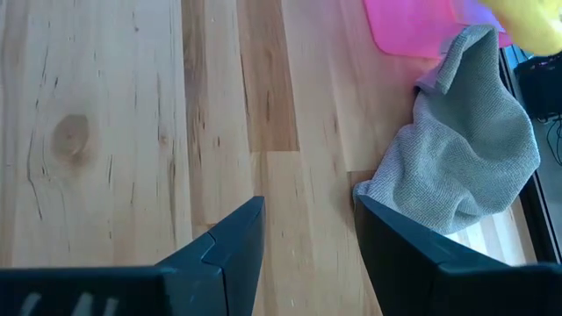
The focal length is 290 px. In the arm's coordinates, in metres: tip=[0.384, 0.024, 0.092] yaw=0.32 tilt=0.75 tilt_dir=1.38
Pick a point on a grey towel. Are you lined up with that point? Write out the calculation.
Grey towel: at (464, 167)
Spot straight below the gripper: (239, 222)
Offset right in the picture: about 0.214 m
Offset up in the picture: about 0.055 m
Picture right, in the arm's axes = (cos(yaw), sin(yaw)) = (cos(0.32), sin(0.32)) = (0.949, 0.315)
Picture up, in the arm's axes = (-sin(yaw), cos(yaw)) = (-0.315, 0.949)
Move = offset right * picture right + offset up * picture up = 0.214 * (0.949, 0.315) + 0.055 * (-0.315, 0.949) = (0.186, 0.120) m
Target = tip + move = (0.384, 0.024) + (0.186, 0.120) = (0.570, 0.144) m
Length of the move = sqrt(0.186^2 + 0.120^2) = 0.221 m
Lined up (within 0.02 m)? 0.221 >= 0.02, so no
